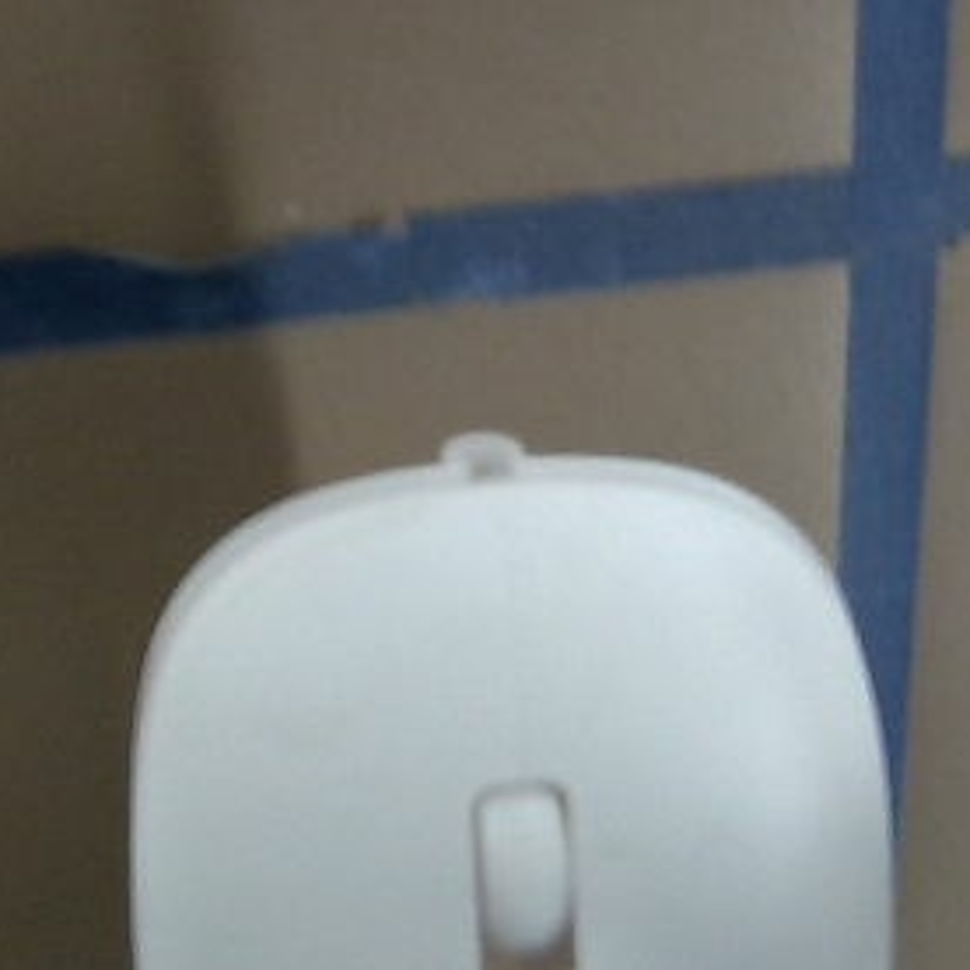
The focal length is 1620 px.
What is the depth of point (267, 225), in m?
0.157
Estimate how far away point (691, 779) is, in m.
0.126
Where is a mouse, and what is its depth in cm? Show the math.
Location: (520, 891)
Edges: (134, 889), (891, 889)
Span in pixels = 891 - 134 = 757 px
Physical span ≈ 6.1 cm
Depth = focal length · physical span / span in pixels = 1620 · 6.1 / 757 = 13.1 cm
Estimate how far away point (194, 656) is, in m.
0.122
